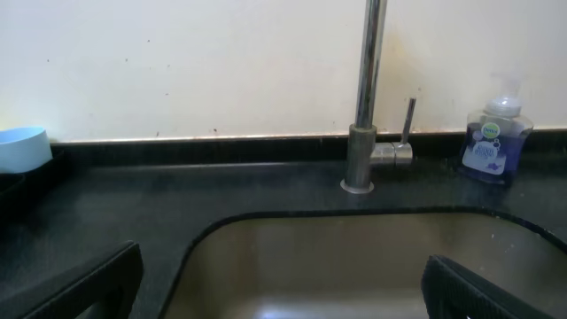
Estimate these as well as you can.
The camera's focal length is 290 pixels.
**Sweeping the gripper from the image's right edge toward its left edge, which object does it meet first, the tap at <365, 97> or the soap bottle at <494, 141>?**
the soap bottle

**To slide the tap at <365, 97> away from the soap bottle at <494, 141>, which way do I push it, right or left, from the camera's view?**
left

